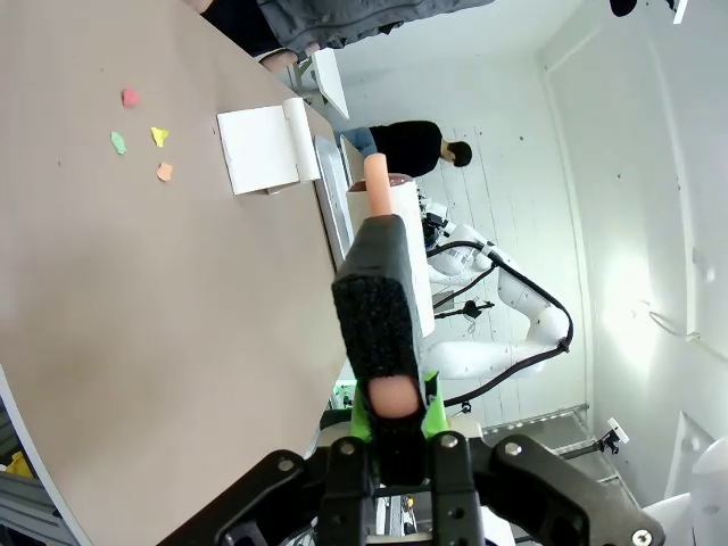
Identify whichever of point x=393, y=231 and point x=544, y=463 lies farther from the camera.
point x=393, y=231
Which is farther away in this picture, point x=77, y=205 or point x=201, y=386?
point x=201, y=386
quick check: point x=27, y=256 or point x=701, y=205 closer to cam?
point x=27, y=256
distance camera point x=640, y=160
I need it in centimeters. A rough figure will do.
234
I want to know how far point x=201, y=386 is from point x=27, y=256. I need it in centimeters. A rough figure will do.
19
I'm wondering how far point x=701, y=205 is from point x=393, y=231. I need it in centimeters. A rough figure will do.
258
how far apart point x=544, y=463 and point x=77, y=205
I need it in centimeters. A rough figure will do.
28
